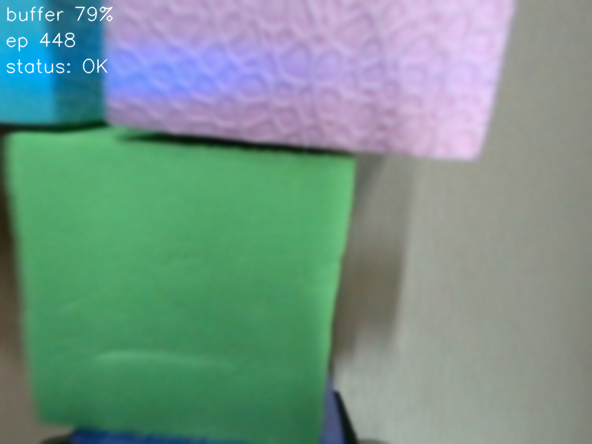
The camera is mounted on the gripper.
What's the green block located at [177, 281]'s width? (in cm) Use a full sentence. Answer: The green block located at [177, 281] is roughly 5.7 cm across.
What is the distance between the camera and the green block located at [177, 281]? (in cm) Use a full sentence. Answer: The green block located at [177, 281] sits 8.1 cm from the camera.
